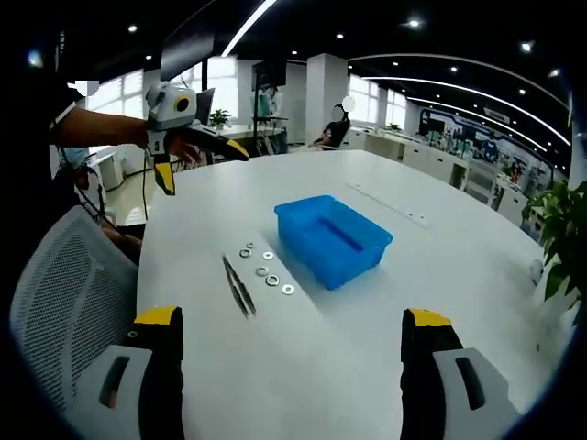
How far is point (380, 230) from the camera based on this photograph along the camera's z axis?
280mm

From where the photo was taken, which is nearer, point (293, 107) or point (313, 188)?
point (313, 188)

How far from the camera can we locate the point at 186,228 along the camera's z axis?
1.160 ft

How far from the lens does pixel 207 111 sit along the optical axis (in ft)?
2.474

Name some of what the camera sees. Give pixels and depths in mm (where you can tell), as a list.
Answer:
- blue container [333, 236]: 349 mm
- metal tweezers [238, 286]: 245 mm
- mesh office chair [69, 284]

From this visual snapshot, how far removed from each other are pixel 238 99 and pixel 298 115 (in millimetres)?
1571

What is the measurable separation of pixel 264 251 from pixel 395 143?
3.132 meters

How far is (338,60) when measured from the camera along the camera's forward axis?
3.178 metres

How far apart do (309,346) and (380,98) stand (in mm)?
6517

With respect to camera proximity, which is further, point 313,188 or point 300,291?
point 313,188

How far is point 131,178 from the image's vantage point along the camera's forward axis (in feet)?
10.328

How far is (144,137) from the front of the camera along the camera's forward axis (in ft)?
0.784

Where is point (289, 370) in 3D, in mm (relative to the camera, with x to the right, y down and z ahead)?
(-6, 146, 152)

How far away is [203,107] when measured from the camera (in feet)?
2.494

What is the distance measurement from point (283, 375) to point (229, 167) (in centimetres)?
74.1

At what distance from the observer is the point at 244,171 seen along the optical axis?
0.670 m

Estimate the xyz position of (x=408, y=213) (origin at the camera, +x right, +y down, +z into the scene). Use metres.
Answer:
(0.299, -0.029, 0.451)
